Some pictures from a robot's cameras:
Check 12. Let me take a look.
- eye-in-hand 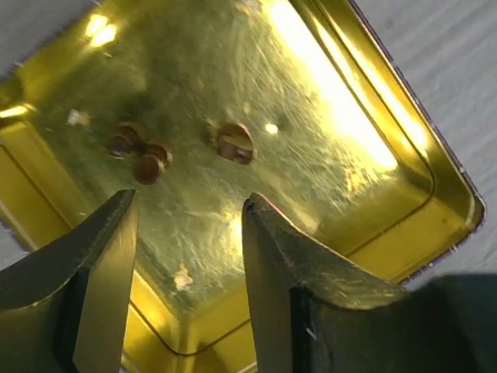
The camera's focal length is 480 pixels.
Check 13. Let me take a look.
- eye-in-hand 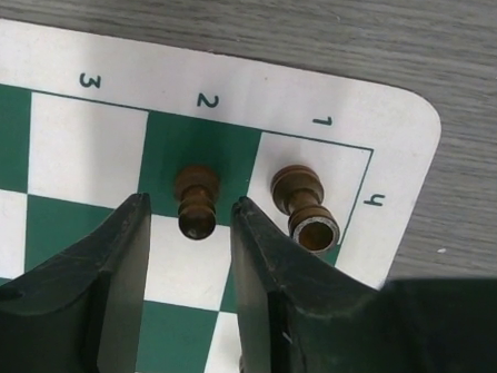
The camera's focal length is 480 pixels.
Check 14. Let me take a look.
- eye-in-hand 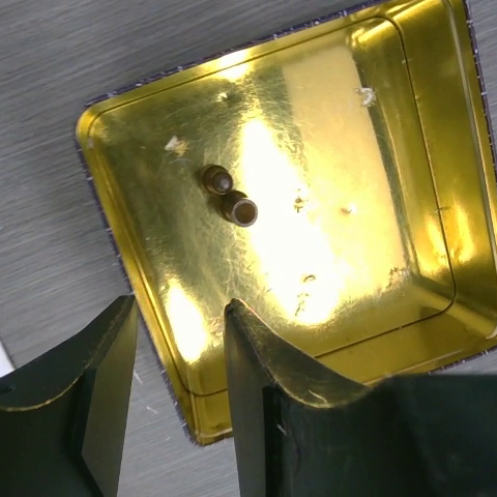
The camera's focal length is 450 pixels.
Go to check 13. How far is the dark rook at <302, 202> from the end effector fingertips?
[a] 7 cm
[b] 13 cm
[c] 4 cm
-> c
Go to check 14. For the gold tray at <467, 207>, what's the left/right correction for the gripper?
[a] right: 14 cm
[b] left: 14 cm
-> a
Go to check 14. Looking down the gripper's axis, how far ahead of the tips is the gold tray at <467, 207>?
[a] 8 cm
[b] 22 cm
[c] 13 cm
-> a
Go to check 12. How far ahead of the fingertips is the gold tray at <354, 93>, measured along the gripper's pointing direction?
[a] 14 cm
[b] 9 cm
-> b
